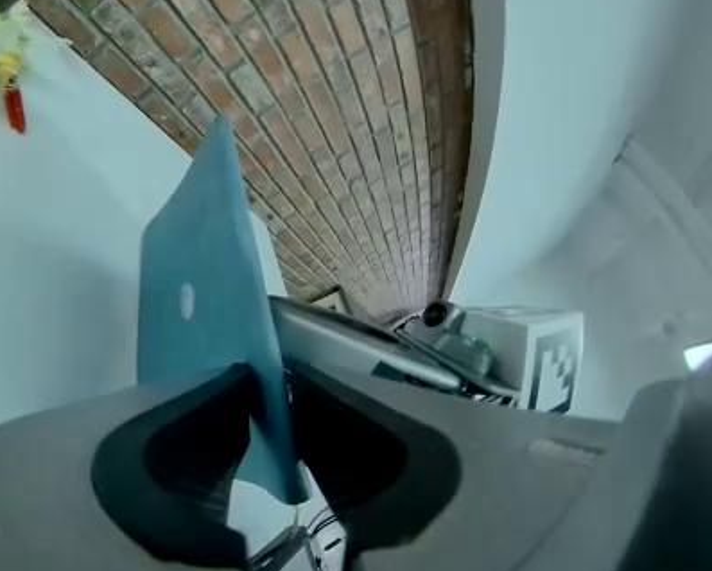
Taking the spot at [314, 121] as the reference, how far behind it is the spot at [413, 214] in depth?
Roughly 61.5 cm

Checking: how far is the spot at [113, 76] from my camera right now?
Roughly 25.5 cm

What's the camera's distance to the spot at [320, 17]?
Roughly 35.8 cm

Seen from the camera, which is farther off, the spot at [408, 309] or the spot at [113, 316]?
The spot at [408, 309]

